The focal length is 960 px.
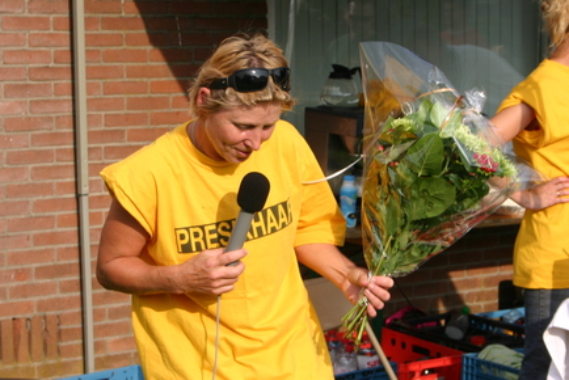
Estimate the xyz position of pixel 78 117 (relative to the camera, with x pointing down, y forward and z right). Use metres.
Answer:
(-0.39, 5.20, -1.11)

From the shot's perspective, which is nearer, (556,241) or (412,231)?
(412,231)

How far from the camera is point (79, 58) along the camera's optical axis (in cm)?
512

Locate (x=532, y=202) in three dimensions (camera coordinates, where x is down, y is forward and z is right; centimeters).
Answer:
(5, 359, 94)

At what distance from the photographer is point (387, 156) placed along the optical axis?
2.60 metres

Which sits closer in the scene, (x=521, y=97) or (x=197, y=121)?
(x=197, y=121)

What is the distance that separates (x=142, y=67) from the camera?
5.62 m

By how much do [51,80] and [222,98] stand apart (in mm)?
3225

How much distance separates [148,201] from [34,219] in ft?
10.3

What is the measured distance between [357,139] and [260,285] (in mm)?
2924

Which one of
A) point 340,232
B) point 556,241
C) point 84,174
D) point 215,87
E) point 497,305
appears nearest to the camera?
point 215,87

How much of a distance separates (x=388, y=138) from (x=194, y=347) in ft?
2.52

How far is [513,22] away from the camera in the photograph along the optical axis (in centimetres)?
686

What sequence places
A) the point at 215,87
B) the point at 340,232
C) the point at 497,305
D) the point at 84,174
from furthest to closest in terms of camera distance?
the point at 497,305 > the point at 84,174 > the point at 340,232 > the point at 215,87

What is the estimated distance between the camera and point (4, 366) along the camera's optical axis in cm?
537

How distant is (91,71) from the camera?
5.48m

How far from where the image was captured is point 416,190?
2544 millimetres

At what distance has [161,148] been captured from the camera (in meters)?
2.48

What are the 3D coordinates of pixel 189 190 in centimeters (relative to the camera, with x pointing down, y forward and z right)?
(0, 244, -24)

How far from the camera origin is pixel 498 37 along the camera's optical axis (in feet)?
22.3

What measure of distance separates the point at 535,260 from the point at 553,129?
0.51 metres

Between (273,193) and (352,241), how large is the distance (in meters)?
2.77

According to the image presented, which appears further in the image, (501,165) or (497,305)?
(497,305)
